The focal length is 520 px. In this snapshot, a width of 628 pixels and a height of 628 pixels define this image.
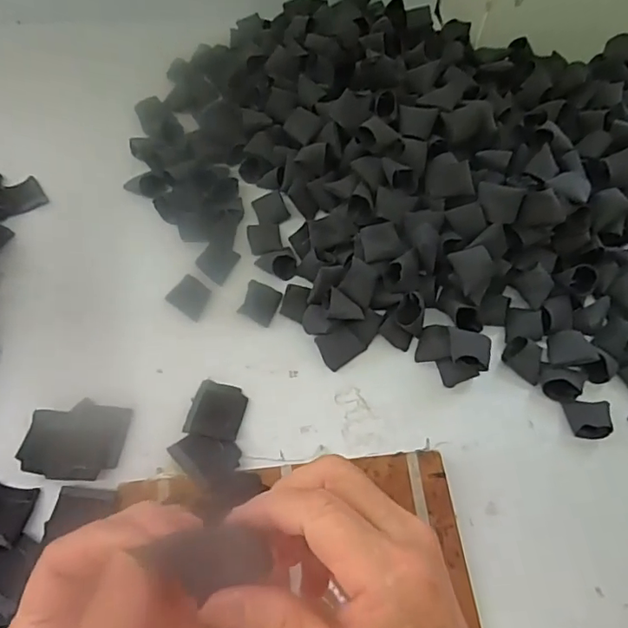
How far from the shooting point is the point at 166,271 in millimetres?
553

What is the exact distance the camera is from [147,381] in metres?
0.485

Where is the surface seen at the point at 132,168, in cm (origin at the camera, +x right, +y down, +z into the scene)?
(-21.8, -17.4, 61.9)

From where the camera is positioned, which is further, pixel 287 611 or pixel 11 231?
pixel 11 231

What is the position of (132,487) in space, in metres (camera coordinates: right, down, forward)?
(-0.150, 0.143, 0.426)

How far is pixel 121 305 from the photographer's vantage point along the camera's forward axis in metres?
0.535

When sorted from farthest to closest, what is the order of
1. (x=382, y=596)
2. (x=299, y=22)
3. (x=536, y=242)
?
(x=299, y=22), (x=536, y=242), (x=382, y=596)

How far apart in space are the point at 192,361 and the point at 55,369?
0.419 ft

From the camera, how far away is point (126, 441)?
1.479 ft

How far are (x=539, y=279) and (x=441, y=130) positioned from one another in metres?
0.197

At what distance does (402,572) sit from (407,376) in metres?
0.339

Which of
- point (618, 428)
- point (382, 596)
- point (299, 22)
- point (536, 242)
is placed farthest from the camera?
point (299, 22)

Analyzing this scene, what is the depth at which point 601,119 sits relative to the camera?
583 mm

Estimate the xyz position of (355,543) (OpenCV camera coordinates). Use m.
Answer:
(0.014, 0.078, 0.176)

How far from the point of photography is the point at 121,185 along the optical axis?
0.608 metres

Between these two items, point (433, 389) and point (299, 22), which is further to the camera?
point (299, 22)

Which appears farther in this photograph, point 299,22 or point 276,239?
point 299,22

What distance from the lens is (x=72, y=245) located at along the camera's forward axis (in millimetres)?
568

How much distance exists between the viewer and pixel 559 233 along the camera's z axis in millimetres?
539

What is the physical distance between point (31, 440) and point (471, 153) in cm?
52.5

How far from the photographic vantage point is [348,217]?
551 mm

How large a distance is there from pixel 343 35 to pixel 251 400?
0.472 meters

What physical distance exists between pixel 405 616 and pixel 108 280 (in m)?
0.476
